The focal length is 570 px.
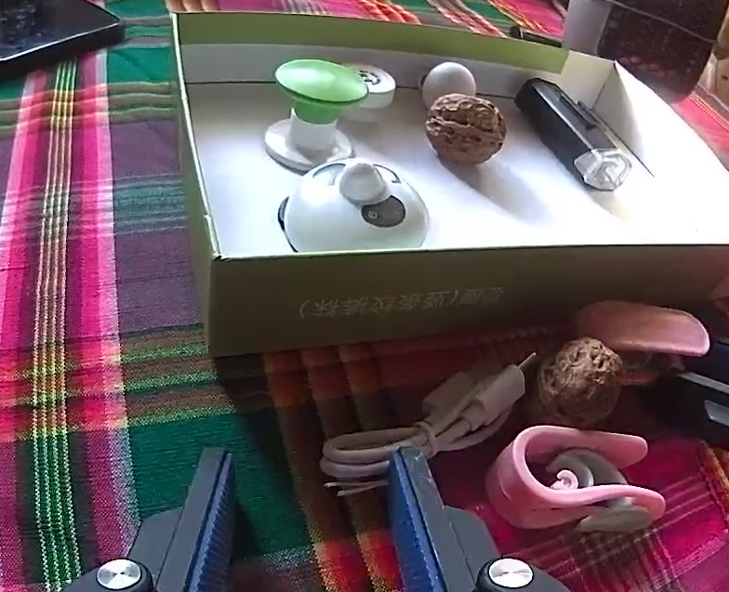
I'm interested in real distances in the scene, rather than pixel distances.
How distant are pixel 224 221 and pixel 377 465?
91 millimetres

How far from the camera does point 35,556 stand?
10.0 centimetres

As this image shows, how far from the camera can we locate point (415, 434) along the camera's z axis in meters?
0.139

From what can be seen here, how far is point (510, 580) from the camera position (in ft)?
0.249

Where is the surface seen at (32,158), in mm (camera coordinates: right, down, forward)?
(-120, -52, 180)

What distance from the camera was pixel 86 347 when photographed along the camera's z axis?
0.449 ft

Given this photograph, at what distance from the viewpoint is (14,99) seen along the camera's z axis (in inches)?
7.95

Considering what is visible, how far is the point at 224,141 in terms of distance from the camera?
0.205 metres

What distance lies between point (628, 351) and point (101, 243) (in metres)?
0.163

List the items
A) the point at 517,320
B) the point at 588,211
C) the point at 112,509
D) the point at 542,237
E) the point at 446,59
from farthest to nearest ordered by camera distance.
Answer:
the point at 446,59, the point at 588,211, the point at 542,237, the point at 517,320, the point at 112,509

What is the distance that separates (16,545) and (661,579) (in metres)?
0.164

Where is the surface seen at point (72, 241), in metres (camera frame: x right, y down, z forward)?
(-0.089, -0.018, 0.158)

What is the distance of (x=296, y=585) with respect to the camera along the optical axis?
112mm

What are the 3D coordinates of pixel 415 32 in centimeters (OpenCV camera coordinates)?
(2.5, -12.2, 24.4)

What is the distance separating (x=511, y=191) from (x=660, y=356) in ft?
0.312

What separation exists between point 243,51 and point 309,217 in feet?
0.359

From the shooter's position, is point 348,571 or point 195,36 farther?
point 195,36

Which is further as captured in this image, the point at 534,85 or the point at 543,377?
the point at 534,85

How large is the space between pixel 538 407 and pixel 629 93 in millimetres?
226

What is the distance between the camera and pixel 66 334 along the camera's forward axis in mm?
138

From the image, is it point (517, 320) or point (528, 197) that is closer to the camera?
point (517, 320)

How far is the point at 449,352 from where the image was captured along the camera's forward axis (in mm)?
164

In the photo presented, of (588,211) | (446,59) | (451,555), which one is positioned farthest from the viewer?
(446,59)
